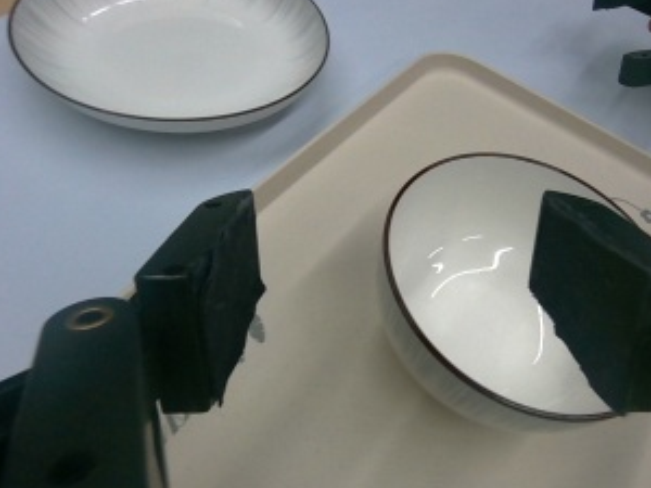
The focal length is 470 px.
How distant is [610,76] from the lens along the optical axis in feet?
1.223

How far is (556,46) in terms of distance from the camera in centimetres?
39.1

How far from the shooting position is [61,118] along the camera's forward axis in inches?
11.05

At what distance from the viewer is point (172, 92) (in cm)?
29.8

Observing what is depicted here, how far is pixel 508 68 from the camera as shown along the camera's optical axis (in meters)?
0.363

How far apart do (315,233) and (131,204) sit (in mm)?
96

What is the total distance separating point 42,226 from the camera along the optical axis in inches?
9.42

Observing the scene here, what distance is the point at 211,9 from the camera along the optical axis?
0.341 meters

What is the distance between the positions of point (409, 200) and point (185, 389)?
0.133 m

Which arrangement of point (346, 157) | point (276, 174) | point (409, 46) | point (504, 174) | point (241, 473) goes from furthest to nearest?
point (409, 46)
point (346, 157)
point (276, 174)
point (504, 174)
point (241, 473)

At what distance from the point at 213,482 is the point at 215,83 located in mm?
231

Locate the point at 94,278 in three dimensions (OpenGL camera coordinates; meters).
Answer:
(-0.106, -0.016, -0.226)

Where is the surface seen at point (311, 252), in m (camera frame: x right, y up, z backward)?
(-0.007, -0.005, -0.244)

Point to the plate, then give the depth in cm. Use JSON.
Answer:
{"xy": [168, 50], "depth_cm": 31.8}

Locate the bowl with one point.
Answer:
(469, 278)

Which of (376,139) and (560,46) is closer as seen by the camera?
(376,139)

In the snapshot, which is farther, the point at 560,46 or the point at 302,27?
the point at 560,46

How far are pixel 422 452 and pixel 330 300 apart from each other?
7.9 centimetres

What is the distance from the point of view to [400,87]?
1.050 ft
